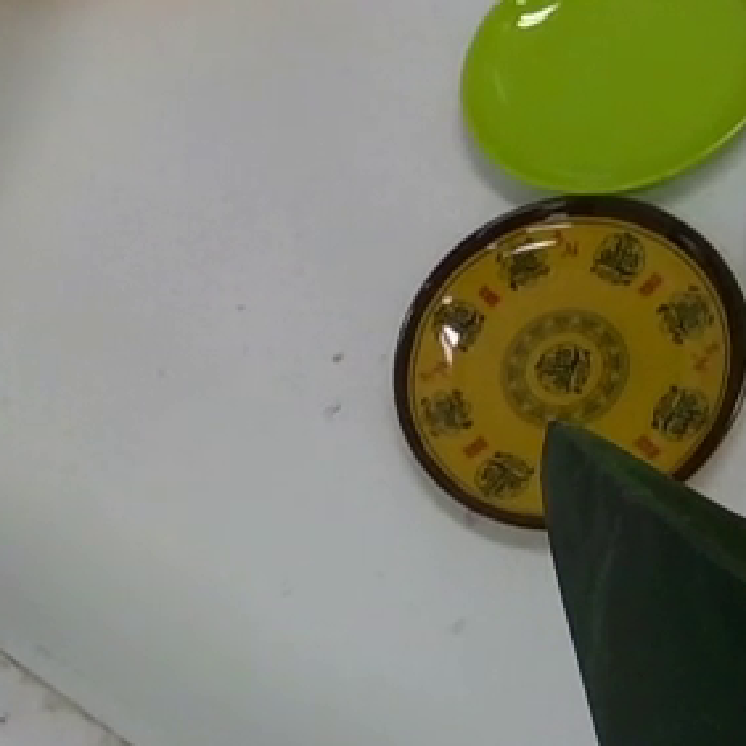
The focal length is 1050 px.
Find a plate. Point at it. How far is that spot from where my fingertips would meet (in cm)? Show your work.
Where the fingertips would meet: at (240, 455), depth: about 14.9 cm
Plate: at (585, 310), depth: about 45.5 cm
Ahead = object depth - fingertip depth = 45.5 - 14.9 = 30.6 cm
Right of the fingertips: about 13.9 cm
Down from the fingertips: about -2.3 cm
Distance = sqrt(ahead^2 + right^2 + down^2) = sqrt(30.6^2 + 13.9^2 + (-2.3)^2) = 33.7 cm
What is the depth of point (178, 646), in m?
0.493
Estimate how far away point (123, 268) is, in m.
0.613
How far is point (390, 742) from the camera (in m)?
0.426
